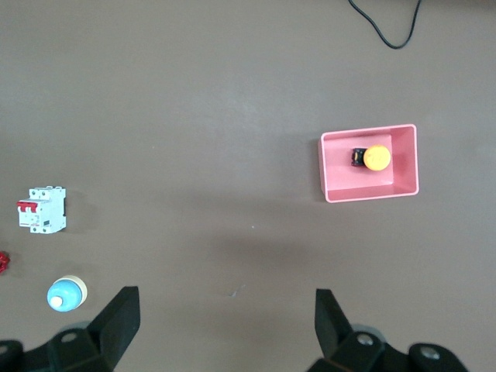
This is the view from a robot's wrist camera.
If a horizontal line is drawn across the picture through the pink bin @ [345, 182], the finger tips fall below it.
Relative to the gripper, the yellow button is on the right.
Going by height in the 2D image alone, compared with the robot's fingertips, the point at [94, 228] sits higher.
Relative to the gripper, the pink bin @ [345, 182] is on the right.
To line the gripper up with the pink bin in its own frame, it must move 2.5cm up.
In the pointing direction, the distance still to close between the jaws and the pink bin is 37.2cm.
